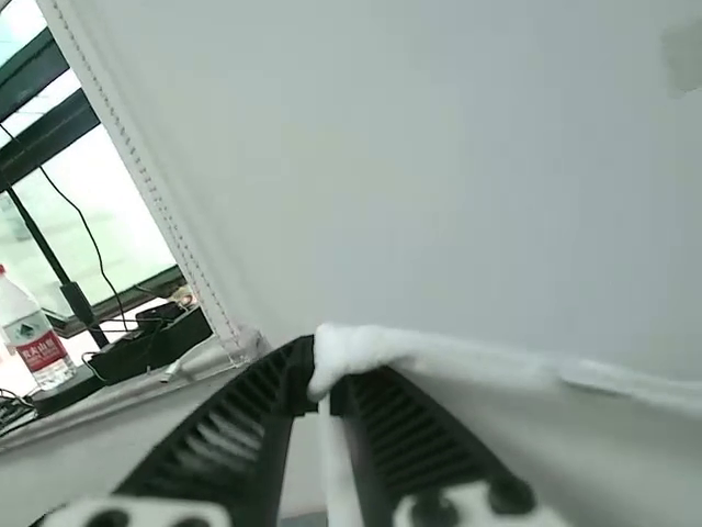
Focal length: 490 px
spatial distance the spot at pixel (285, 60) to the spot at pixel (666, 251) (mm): 431
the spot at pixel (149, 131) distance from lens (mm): 572
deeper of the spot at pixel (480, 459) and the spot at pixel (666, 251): spot at pixel (666, 251)
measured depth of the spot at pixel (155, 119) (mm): 567
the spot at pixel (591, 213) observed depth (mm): 498
